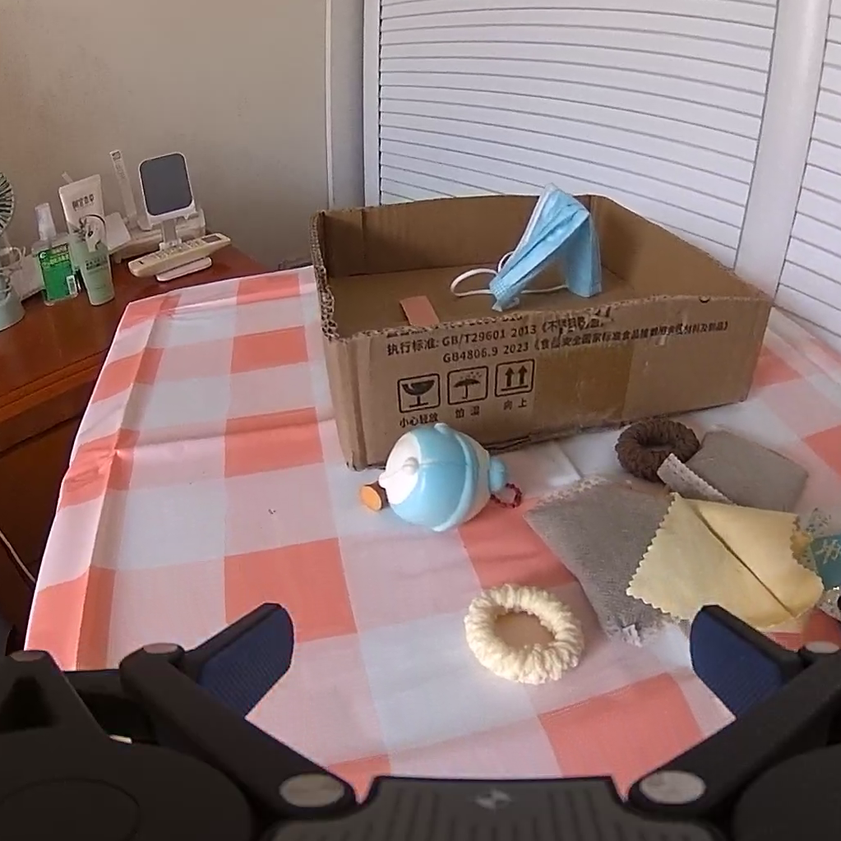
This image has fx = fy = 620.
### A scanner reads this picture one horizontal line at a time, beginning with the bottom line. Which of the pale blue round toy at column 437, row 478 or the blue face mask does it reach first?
The pale blue round toy

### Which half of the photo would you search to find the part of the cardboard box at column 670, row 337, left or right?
Right

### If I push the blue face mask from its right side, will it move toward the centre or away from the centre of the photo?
Toward the centre

